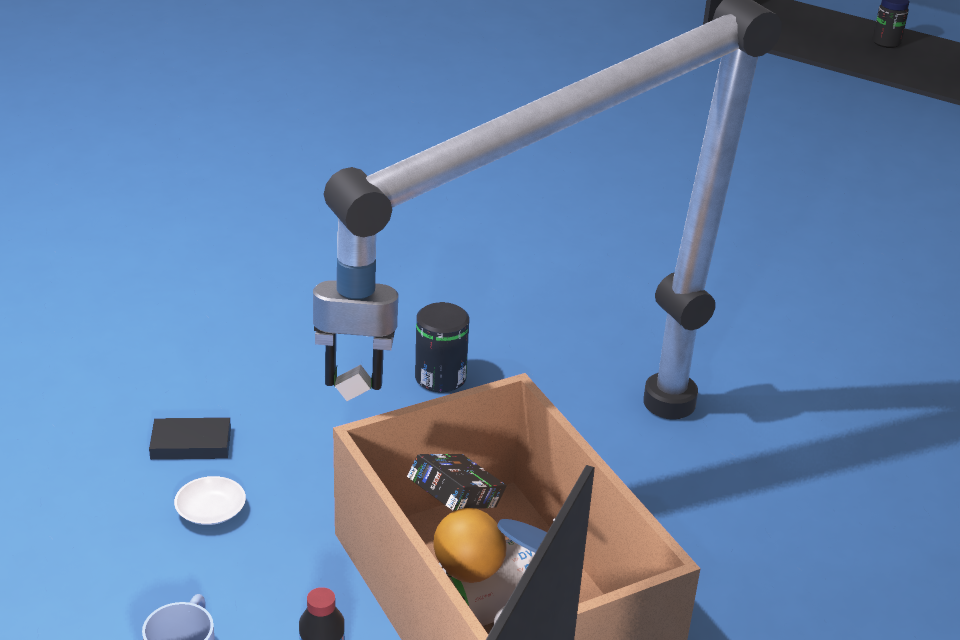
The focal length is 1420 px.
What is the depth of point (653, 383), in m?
2.003
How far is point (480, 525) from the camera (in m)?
1.557
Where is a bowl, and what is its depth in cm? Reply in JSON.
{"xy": [209, 500], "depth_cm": 180.9}
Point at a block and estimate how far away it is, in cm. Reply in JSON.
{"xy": [353, 383], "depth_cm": 169.9}
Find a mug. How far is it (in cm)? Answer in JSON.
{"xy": [180, 622], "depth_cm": 157.5}
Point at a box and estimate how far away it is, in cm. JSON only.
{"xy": [456, 481], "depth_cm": 158.0}
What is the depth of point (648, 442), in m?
1.950
